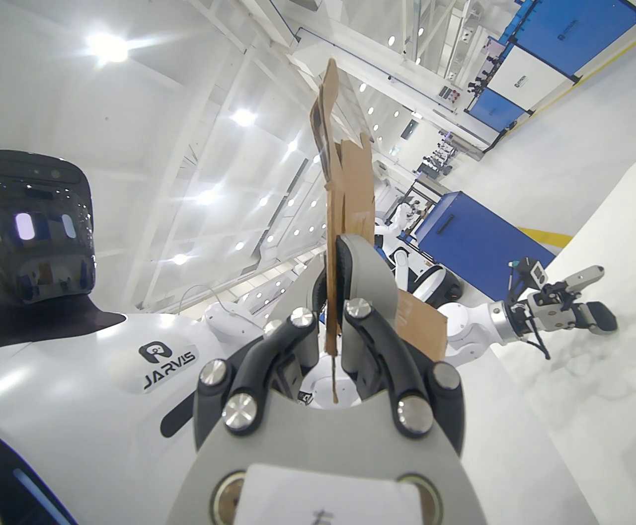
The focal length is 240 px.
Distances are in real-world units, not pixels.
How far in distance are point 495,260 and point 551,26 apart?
384.9 centimetres

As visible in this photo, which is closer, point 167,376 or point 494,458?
point 167,376

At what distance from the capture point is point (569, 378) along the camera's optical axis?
0.390 m

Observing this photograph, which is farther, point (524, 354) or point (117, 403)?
point (524, 354)

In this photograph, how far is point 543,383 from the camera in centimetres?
42.8

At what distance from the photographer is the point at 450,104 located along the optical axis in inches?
178.13

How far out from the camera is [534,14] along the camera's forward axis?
2.734 meters

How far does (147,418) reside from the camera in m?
0.232

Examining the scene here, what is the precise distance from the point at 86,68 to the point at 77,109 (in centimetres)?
33.8

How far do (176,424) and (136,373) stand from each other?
0.233 feet

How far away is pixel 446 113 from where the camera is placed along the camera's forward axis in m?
4.543

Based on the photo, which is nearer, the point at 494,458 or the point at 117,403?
the point at 117,403

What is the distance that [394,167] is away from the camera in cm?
608.4

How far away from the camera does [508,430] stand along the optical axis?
0.427m

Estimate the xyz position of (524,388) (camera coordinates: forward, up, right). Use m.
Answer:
(0.457, -0.260, 0.395)

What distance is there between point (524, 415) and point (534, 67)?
17.272 feet

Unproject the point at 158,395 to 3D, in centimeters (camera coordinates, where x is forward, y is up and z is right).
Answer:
(25.3, -15.4, -18.2)

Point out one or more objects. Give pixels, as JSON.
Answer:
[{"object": "carton", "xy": [350, 199]}]
